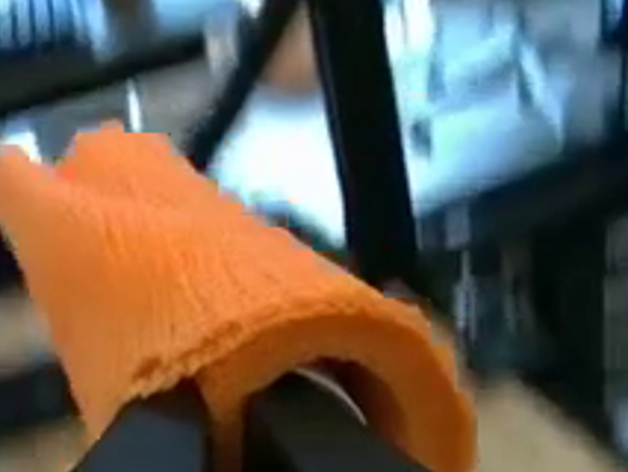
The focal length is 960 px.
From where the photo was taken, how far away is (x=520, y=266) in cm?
67.6

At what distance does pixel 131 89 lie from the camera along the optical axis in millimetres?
910

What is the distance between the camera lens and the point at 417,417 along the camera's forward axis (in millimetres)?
108

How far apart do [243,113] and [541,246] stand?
0.754 ft

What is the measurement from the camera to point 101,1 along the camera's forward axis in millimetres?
981

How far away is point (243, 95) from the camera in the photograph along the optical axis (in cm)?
56.7

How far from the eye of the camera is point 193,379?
0.311 ft

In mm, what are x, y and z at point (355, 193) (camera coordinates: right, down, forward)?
(22, -26, 613)

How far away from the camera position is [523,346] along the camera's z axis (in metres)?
0.573

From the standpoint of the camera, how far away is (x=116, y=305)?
10.7 cm

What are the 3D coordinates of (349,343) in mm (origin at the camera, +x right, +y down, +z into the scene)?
(3, 11, 101)

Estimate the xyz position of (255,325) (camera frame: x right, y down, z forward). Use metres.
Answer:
(-0.006, 0.009, 0.095)

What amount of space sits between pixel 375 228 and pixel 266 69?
0.129 meters

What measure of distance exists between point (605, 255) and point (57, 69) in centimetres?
50.7

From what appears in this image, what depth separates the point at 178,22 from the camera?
92.2cm
